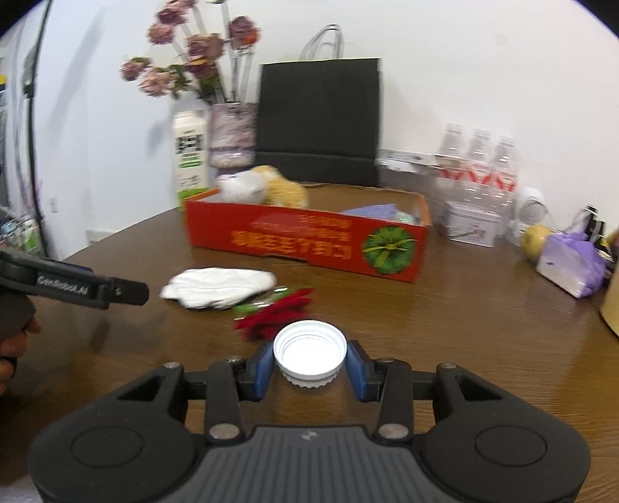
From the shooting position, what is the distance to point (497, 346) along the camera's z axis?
0.220 m

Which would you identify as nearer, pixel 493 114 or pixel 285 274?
pixel 285 274

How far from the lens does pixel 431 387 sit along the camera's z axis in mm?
88

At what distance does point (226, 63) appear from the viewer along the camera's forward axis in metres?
0.574

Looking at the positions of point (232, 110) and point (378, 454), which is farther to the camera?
point (232, 110)

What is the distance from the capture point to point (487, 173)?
0.481 meters

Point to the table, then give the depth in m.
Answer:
(464, 329), 0.244 m

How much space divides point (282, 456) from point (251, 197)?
0.338 meters

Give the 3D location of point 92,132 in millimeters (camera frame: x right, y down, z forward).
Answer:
(-879, -591, 791)

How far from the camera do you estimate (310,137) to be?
1.672 feet

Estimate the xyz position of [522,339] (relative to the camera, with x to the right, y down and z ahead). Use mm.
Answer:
(212, 60, 226)

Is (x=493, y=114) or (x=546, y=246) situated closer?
(x=546, y=246)

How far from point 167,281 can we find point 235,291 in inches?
4.19

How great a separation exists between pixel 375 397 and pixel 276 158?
543 millimetres

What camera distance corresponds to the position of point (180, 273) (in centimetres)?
30.3

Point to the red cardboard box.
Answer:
(309, 240)

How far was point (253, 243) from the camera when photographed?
36.7 centimetres

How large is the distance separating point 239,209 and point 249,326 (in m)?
0.194

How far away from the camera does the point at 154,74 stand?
16.29 inches
